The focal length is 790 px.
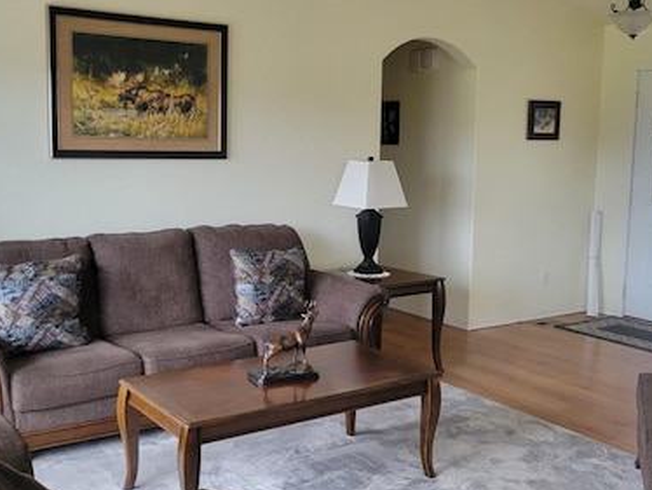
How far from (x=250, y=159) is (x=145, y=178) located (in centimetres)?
66

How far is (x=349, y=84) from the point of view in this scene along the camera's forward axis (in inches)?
201

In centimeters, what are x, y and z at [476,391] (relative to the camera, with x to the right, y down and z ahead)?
(86, 84, 449)

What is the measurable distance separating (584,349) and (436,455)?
2271 mm

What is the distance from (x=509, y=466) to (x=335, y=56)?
2.78m

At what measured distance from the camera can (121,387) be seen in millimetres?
3171

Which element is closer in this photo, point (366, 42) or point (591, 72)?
point (366, 42)

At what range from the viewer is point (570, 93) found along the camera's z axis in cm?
616

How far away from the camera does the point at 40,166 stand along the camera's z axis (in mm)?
4124

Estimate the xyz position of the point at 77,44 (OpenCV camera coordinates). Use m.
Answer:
(-1.28, -1.04, 4.12)

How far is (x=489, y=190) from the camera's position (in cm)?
586

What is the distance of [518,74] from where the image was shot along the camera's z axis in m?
5.84

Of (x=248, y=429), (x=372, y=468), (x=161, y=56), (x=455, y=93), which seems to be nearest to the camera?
(x=248, y=429)

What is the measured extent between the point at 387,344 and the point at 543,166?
6.29 feet

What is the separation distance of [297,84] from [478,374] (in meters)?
2.11

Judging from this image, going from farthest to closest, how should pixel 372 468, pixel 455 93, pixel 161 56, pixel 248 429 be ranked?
pixel 455 93 > pixel 161 56 > pixel 372 468 > pixel 248 429

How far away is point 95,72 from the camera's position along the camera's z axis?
419cm

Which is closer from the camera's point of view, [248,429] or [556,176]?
[248,429]

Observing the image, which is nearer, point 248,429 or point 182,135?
point 248,429

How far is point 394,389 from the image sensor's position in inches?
125

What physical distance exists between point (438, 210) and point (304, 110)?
1691 millimetres

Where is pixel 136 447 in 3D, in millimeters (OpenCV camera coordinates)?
(-747, 801, 3205)

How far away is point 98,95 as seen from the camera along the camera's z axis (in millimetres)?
4218
